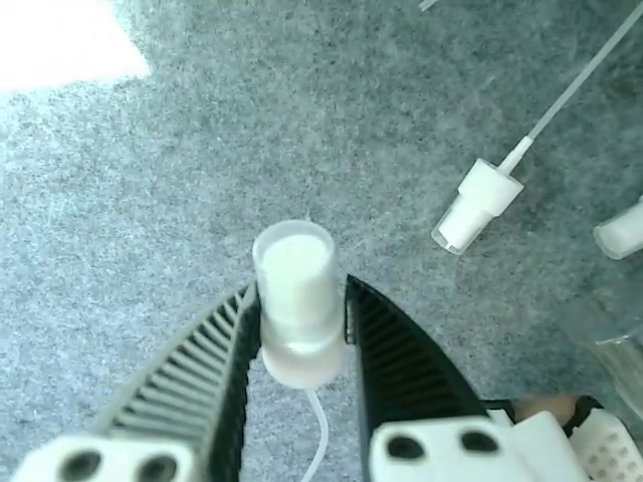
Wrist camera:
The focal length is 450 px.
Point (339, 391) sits 25.8 centimeters from the camera.
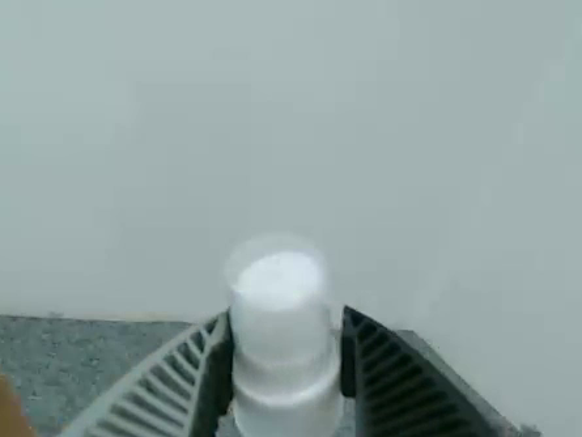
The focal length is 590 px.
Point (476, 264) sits 87.4 centimeters from the camera.
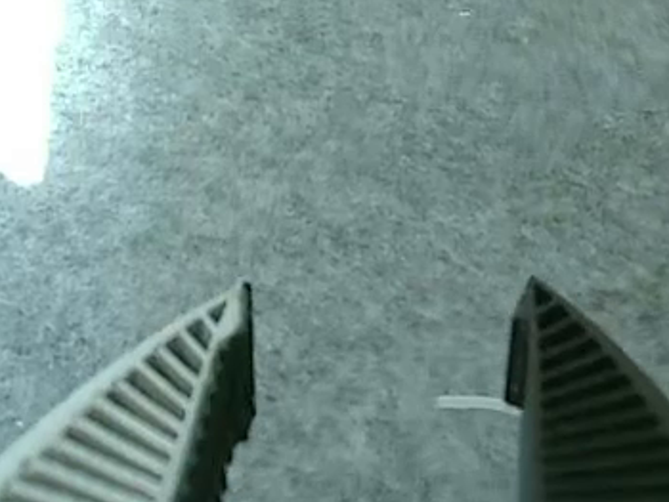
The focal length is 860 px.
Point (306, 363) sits 29.2 centimeters from the camera.
